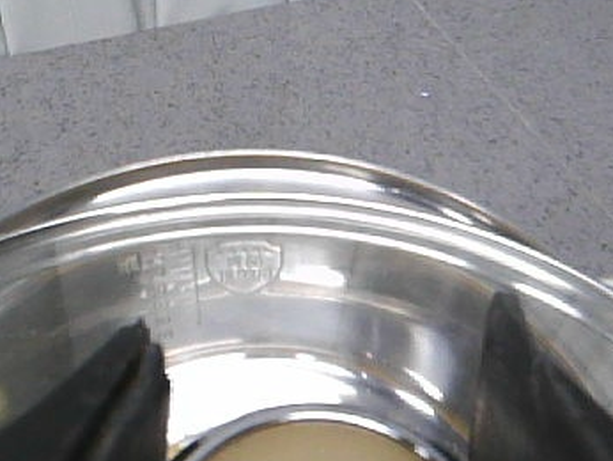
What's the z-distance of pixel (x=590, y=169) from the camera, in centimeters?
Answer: 49.9 cm.
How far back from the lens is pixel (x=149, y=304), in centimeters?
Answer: 16.8 cm.
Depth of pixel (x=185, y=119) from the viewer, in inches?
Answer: 20.3 in.
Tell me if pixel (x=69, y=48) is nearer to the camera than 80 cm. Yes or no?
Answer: Yes.
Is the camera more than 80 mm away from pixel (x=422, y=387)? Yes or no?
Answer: Yes.
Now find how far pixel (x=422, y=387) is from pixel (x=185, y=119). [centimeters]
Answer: 37.6 cm.
